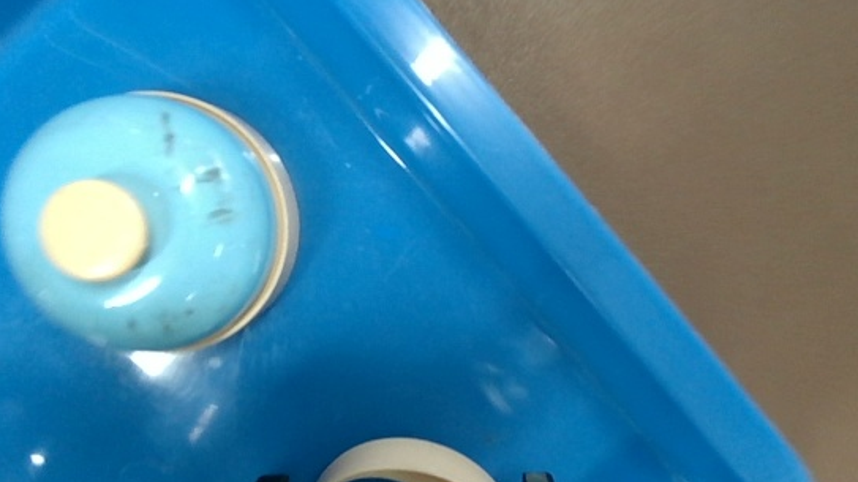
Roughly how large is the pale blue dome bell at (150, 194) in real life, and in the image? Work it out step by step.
Real span ≈ 5.6 cm
Opposite edges: (150, 92), (150, 350)
Apparent span = 350 − 92 = 258 px
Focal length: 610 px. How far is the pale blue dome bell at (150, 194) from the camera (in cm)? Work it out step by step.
Depth = focal length × real span ÷ apparent span = 610 × 5.6 ÷ 258 = 13.2 cm
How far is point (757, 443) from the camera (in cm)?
14.7
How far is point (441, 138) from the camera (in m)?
0.139
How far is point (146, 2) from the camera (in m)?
0.155
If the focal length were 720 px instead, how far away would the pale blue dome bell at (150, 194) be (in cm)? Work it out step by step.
Depth = focal length × real span ÷ apparent span = 720 × 5.6 ÷ 258 = 15.6 cm
